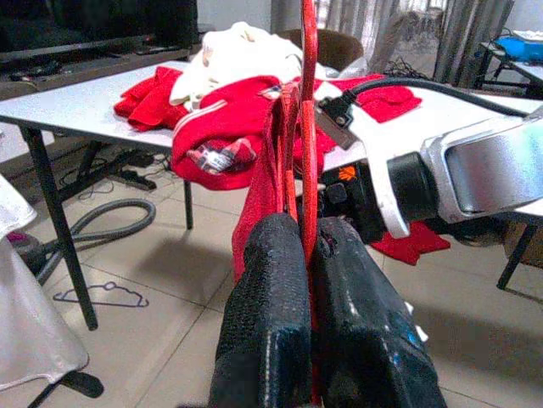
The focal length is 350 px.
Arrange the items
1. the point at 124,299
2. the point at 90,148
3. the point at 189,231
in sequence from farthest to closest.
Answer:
1. the point at 189,231
2. the point at 124,299
3. the point at 90,148

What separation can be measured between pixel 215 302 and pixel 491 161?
105.9 centimetres

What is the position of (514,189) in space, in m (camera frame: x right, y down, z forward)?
(0.142, -0.008, 0.201)

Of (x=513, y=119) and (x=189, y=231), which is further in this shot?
(x=189, y=231)

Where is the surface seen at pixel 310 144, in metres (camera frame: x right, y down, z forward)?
(0.008, -0.014, 0.081)

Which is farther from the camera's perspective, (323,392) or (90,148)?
(90,148)

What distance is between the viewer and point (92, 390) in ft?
2.887

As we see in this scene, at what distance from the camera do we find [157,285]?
1.195 metres

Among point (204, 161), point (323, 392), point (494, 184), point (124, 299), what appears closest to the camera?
point (323, 392)

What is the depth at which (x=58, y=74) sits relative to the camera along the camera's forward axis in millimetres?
1254

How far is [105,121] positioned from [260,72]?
314 mm

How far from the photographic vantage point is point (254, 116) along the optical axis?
0.541 meters

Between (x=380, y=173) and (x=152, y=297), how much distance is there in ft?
3.570

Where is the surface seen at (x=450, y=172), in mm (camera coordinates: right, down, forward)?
(111, -20, 214)

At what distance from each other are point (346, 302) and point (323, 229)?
25 mm

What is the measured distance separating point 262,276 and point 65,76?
1476mm

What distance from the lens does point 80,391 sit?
890 mm

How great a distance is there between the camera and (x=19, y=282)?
72.0 centimetres

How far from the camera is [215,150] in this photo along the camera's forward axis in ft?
1.600

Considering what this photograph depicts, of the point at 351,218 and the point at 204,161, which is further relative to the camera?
the point at 204,161

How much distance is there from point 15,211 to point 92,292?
60.5cm

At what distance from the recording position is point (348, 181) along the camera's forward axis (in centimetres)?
23.6

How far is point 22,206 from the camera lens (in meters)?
0.648
